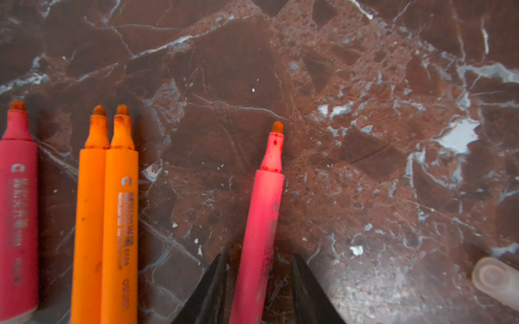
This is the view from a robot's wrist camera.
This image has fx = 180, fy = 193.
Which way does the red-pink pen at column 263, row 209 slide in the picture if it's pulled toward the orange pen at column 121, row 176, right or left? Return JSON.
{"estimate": "left"}
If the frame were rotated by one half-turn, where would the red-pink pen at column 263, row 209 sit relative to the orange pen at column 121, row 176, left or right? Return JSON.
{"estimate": "left"}
